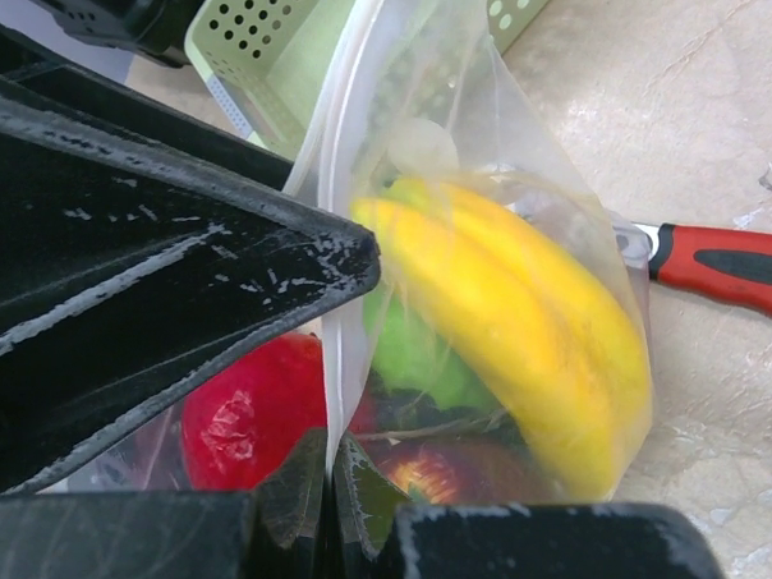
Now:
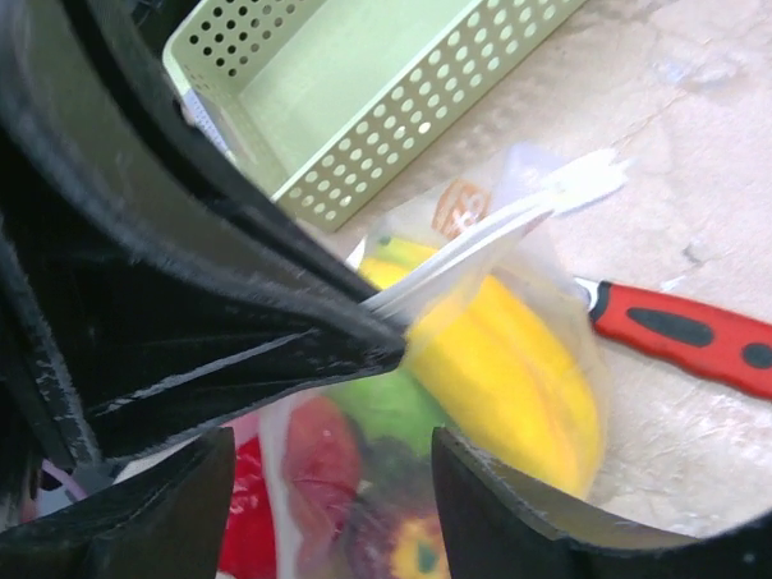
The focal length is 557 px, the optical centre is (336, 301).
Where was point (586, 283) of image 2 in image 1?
[645, 228]
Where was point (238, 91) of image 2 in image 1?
[265, 72]
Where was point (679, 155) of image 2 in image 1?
[747, 71]
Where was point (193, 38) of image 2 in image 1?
[213, 24]
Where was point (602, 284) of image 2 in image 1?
[663, 227]
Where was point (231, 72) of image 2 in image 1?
[256, 53]
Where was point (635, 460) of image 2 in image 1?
[717, 420]
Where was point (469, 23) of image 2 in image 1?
out of view
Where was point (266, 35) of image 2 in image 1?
[286, 10]
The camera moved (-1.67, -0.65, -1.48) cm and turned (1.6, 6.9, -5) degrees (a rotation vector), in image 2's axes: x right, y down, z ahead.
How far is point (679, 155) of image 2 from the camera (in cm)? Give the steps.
In image 1: (747, 71)
Lens distortion: small
Corrected for the turn = (747, 71) rotated by (-1.6, -6.9, 5) degrees = (664, 136)
Disparity in y = 136 - 155 = -19 px
Pixels from centre = 136 - 301 = -165 px
Depth = (focal length × move down - pixels from centre × move ahead) / disparity = (557 × (-0.65) - (-165) × (-1.48)) / (-19) = (-362.05 - 244.2) / (-19) = -606.25 / (-19) = 31.9 cm
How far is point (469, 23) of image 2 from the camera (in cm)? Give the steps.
In image 1: out of view, so can't triangulate
Depth ≈ 32.1 cm
